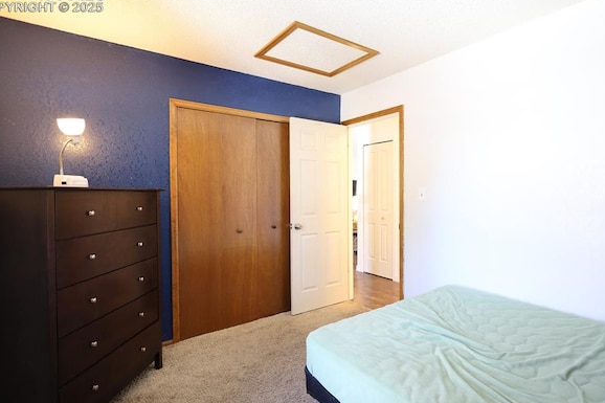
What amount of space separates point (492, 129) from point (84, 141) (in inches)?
119

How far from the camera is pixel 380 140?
4579mm

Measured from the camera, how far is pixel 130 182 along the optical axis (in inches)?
92.0

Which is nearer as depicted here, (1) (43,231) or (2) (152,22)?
(1) (43,231)

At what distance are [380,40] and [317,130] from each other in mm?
1198

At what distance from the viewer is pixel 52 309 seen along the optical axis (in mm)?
1378

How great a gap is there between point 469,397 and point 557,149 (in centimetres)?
167

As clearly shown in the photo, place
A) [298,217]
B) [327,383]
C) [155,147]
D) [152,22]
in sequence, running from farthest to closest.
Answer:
[298,217], [155,147], [152,22], [327,383]

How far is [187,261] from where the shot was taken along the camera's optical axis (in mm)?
2602

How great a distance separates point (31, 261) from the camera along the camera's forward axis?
139 cm

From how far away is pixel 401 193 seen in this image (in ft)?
9.14

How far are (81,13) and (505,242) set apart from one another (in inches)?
129

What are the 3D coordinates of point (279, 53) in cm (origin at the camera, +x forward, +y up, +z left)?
(241, 124, 18)

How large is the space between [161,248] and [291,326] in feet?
4.60

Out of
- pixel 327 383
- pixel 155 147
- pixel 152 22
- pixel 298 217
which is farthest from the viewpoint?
pixel 298 217

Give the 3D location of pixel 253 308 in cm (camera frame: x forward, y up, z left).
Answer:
(300, -110, 50)

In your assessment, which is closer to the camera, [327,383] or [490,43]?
[327,383]

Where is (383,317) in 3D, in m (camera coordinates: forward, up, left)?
(1.70, -0.69, -0.48)

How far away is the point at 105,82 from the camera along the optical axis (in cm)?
223

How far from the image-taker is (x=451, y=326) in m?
1.60

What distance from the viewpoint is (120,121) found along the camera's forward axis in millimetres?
2298

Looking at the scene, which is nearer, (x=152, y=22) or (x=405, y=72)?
(x=152, y=22)

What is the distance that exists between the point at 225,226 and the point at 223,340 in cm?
101
